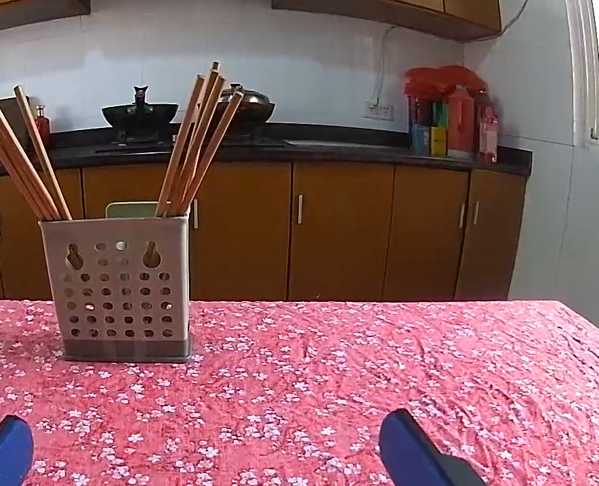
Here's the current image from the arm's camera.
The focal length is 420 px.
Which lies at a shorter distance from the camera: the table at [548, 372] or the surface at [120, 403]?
surface at [120, 403]
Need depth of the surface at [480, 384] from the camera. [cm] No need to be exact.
38
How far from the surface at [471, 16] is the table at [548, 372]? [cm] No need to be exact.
195
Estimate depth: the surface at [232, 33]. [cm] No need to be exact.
186
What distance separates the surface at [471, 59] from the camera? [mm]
2139
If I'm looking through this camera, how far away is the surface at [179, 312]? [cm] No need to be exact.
36
